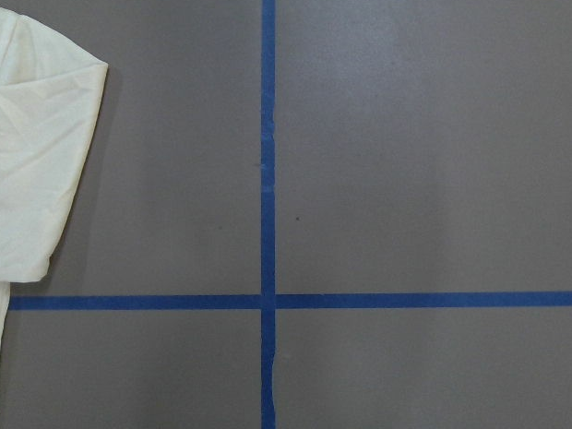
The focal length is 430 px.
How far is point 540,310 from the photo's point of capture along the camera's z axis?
28.2 centimetres

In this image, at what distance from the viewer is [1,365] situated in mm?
302

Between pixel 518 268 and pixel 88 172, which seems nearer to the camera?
pixel 518 268

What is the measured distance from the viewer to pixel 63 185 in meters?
0.299

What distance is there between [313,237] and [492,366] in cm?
14.6

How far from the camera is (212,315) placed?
0.297m

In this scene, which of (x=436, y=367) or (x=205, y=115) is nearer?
(x=436, y=367)

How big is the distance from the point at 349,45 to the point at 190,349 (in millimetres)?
242

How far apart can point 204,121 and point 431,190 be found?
168 mm

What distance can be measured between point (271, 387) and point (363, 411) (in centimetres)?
6.4

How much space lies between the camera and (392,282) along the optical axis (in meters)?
0.290

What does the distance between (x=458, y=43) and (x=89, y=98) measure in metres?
0.265

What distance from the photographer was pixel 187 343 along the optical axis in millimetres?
296

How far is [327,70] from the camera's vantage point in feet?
1.003

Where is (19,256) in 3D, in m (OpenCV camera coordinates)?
(-0.180, 0.029, 0.290)

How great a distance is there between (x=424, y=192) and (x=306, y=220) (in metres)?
0.084

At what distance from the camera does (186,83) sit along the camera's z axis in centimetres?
31.2

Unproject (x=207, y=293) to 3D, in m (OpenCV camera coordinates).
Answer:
(-0.055, 0.055, 0.298)

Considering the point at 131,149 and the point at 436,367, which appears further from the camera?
the point at 131,149

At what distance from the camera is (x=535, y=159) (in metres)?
0.291

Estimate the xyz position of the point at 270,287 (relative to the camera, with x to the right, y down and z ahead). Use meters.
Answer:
(-0.011, 0.050, 0.295)
